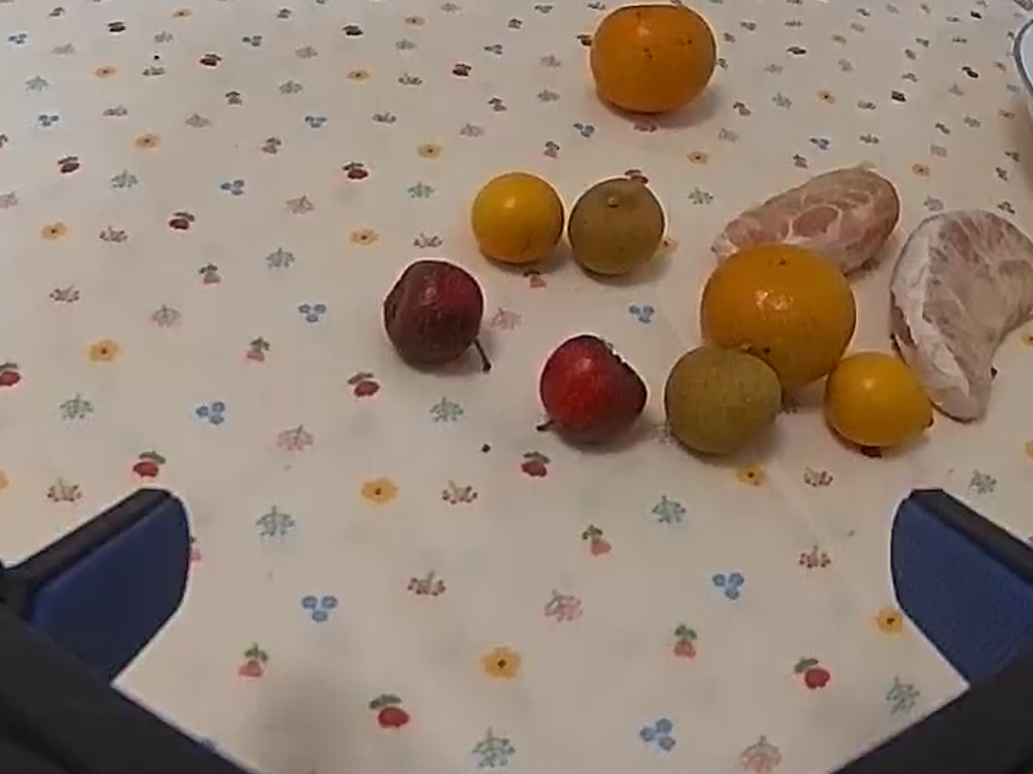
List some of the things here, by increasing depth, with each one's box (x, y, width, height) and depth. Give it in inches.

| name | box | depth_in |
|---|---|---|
| red cherry | [539, 335, 108, 109] | 9.6 |
| orange fruit | [823, 352, 111, 99] | 10.1 |
| orange fruit | [700, 244, 156, 145] | 10.2 |
| orange fruit | [471, 172, 95, 94] | 11.4 |
| orange fruit | [589, 3, 128, 110] | 13.8 |

